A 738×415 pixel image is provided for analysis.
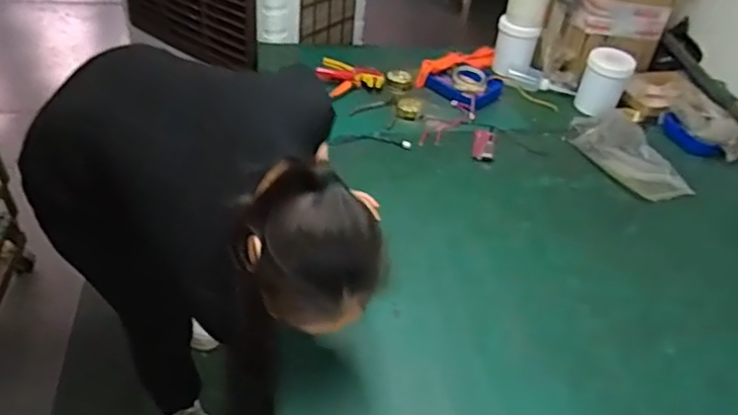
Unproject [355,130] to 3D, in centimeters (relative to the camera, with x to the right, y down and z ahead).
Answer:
(-3.3, -18.6, 147.7)

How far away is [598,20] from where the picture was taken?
5.600 feet

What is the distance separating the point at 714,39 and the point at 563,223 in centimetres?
88.4

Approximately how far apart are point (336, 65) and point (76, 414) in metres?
1.114

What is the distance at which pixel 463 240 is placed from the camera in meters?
1.200

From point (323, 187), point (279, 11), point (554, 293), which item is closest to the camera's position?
point (323, 187)

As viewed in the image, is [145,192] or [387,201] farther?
[387,201]

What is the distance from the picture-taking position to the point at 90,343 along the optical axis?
5.376ft

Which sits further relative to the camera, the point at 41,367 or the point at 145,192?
the point at 41,367

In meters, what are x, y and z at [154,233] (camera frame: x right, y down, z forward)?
(-0.409, 0.049, 1.170)

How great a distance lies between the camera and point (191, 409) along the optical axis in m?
1.574

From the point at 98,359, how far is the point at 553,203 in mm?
1209

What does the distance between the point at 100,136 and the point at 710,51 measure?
1593 millimetres

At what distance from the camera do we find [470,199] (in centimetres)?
130.0

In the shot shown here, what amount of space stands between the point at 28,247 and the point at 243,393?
1043 millimetres

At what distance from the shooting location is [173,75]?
1.069 m

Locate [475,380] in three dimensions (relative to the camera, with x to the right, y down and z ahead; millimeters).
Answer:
(162, 262, 934)

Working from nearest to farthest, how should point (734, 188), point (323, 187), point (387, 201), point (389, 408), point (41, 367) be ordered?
point (323, 187) < point (389, 408) < point (387, 201) < point (734, 188) < point (41, 367)

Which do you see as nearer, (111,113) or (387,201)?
(111,113)

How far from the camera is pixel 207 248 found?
1.163 metres

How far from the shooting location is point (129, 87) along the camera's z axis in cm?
108.0

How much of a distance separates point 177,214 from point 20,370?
4.124 feet

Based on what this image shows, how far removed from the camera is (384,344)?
1019mm
